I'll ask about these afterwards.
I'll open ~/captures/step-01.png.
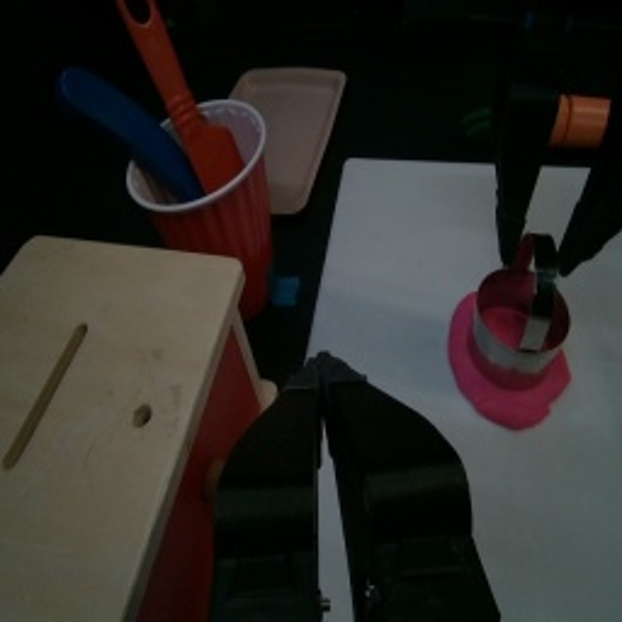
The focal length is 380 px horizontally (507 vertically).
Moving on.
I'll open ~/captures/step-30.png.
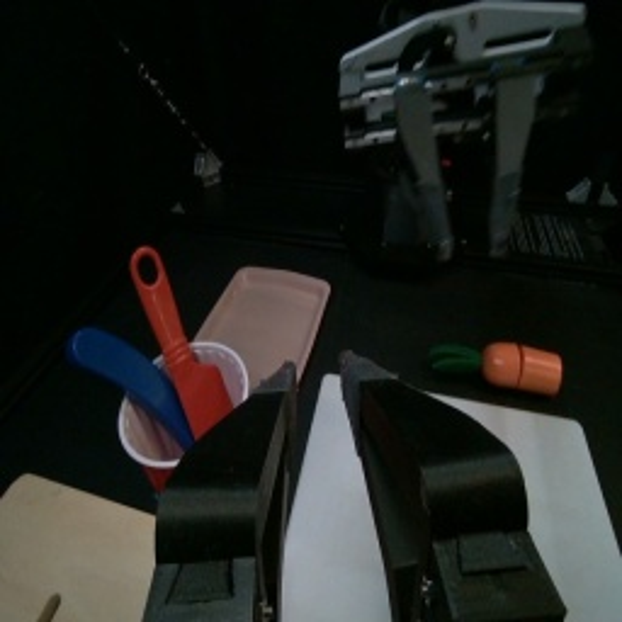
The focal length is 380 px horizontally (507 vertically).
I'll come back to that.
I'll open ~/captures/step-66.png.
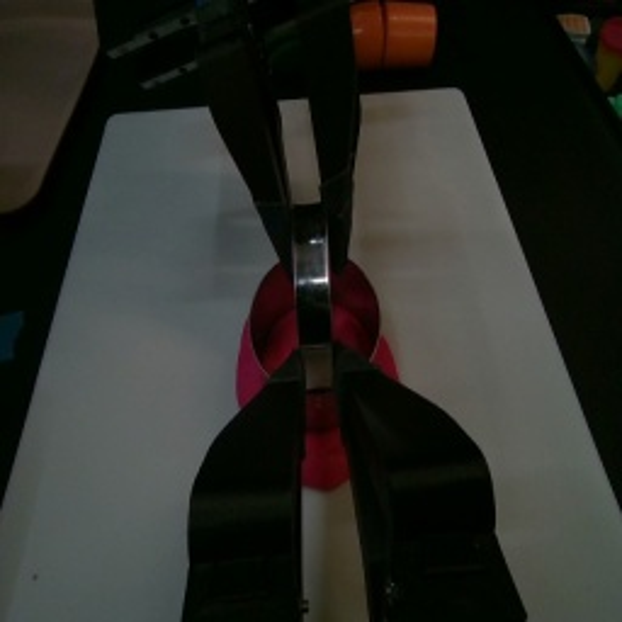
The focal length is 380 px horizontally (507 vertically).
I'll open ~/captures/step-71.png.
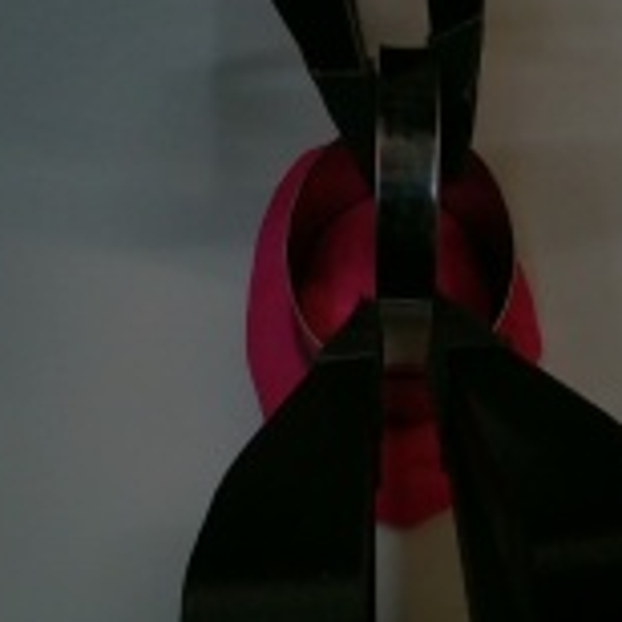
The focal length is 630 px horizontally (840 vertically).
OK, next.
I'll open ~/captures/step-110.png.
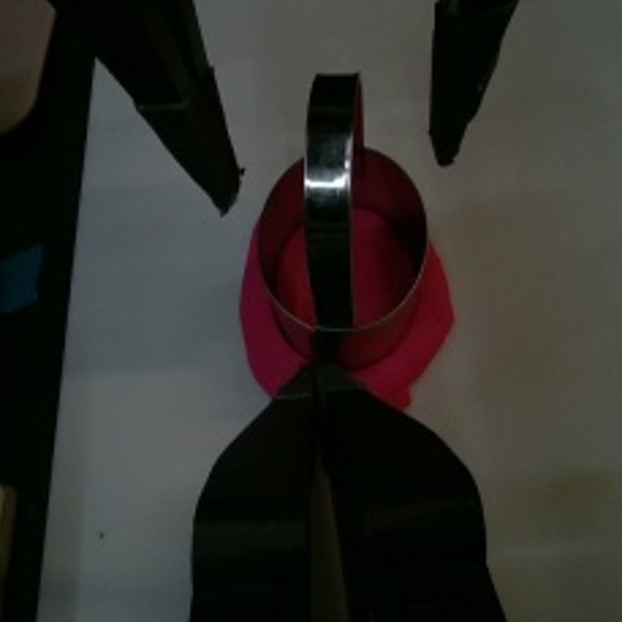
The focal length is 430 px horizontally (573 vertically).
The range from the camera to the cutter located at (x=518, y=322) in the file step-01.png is 0.22m.
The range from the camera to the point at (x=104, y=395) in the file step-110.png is 0.16m.
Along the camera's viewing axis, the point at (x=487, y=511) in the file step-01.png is 0.22m out.
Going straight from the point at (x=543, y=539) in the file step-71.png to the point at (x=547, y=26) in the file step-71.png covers 0.12m.
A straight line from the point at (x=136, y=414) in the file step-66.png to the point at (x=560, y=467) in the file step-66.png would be 0.19m long.
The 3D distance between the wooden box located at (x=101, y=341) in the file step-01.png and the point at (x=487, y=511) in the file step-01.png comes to 0.22m.
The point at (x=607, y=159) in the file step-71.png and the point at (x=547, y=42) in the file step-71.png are 0.03m apart.
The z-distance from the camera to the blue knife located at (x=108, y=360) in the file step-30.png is 0.27m.
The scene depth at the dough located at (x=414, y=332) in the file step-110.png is 0.14m.
